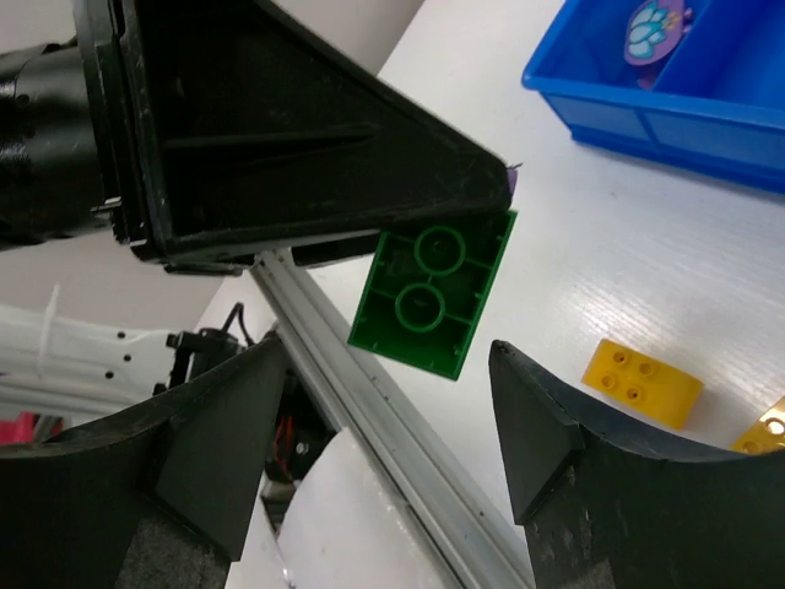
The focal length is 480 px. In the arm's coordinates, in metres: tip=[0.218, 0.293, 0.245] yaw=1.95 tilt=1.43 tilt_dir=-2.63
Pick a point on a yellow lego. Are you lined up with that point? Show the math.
Yellow lego: pixel (660, 392)
Spot straight below the gripper: (384, 352)
Gap right in the picture ≈ 0.028 m
Gap up in the picture ≈ 0.027 m, after correcting for the viewing angle (in raw pixels, the point is below the landing spot)
Picture right, in the arm's axes = (cos(yaw), sin(yaw)) = (cos(1.95), sin(1.95)) = (-0.370, 0.929)
Picture up, in the arm's axes = (-sin(yaw), cos(yaw)) = (-0.929, -0.370)
Move = gap right * picture right + gap up * picture up = 0.028 * (-0.370, 0.929) + 0.027 * (-0.929, -0.370) = (-0.035, 0.016) m
Target = tip + move = (0.218, 0.293) + (-0.035, 0.016) = (0.183, 0.309) m
Distance to move = sqrt((-0.035)^2 + 0.016^2) = 0.038 m
Lined up (within 0.02 m)? 0.038 >= 0.02, so no
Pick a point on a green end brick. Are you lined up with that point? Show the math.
Green end brick: pixel (432, 275)
Spot straight below the gripper: (384, 352)
Gap right in the picture ≈ 0.032 m
Gap up in the picture ≈ 0.009 m
Picture right, in the arm's axes = (cos(yaw), sin(yaw)) = (cos(1.95), sin(1.95)) = (-0.370, 0.929)
Picture up, in the arm's axes = (-sin(yaw), cos(yaw)) = (-0.929, -0.370)
Move = gap right * picture right + gap up * picture up = 0.032 * (-0.370, 0.929) + 0.009 * (-0.929, -0.370) = (-0.020, 0.026) m
Target = tip + move = (0.218, 0.293) + (-0.020, 0.026) = (0.198, 0.319) m
Distance to move = sqrt((-0.020)^2 + 0.026^2) = 0.033 m
Lined up (within 0.02 m)? 0.033 >= 0.02, so no
